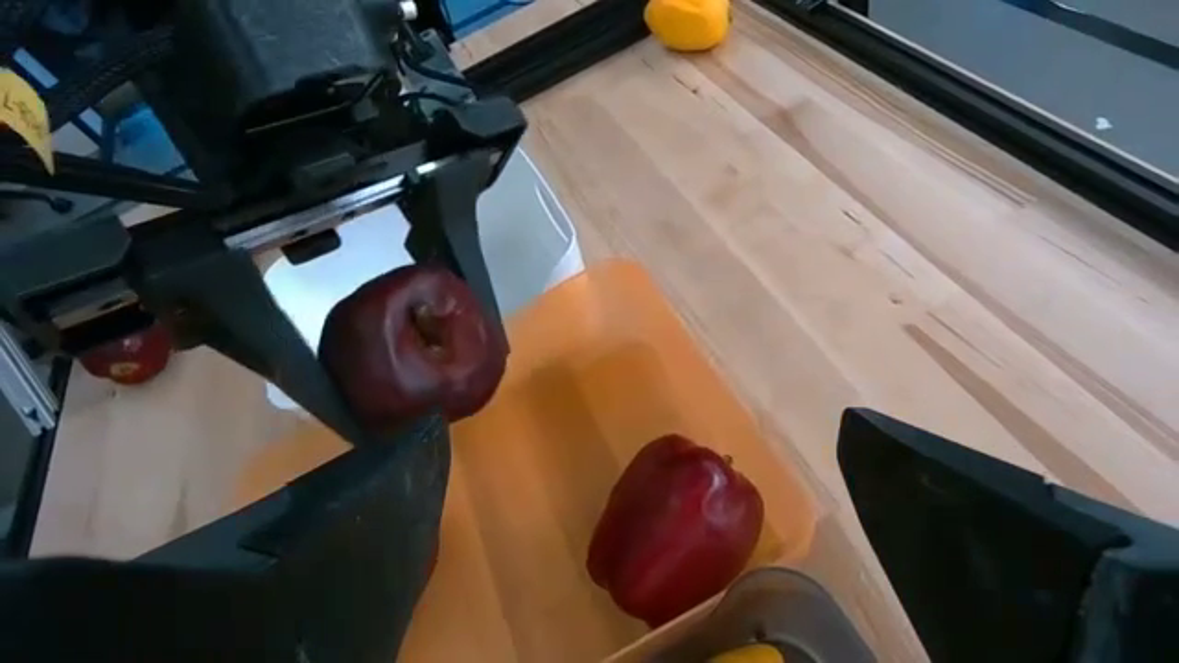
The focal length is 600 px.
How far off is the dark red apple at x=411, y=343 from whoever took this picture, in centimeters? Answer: I'd estimate 20.0 centimeters.
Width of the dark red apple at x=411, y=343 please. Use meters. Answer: Just about 0.054 meters.
